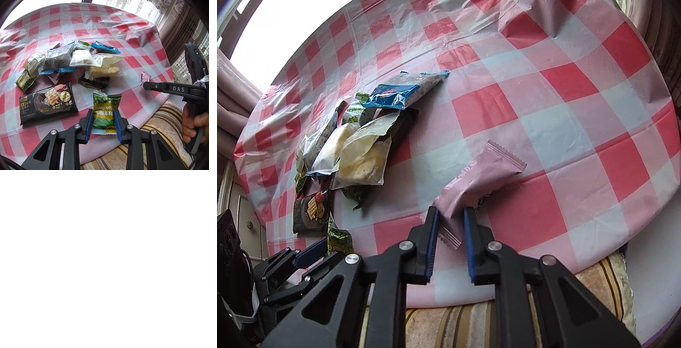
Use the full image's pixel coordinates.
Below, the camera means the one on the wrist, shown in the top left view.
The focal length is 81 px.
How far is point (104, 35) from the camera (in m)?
0.305
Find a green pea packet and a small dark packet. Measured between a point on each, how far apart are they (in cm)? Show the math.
Green pea packet: at (105, 111), depth ~ 11.2 cm
Small dark packet: at (94, 82), depth ~ 16.1 cm
Difference across the image ~ 5.0 cm
Depth difference = 16.1 - 11.2 = 4.9 cm
Straight-line distance = sqrt(difference across the image**2 + depth difference**2) = sqrt(5.0**2 + 4.9**2) = 7.0 cm
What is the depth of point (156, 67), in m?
0.296
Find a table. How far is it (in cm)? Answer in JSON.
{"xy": [130, 102], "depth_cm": 17.3}
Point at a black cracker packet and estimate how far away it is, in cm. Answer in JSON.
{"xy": [48, 102], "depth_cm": 11.5}
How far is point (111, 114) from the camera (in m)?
0.110
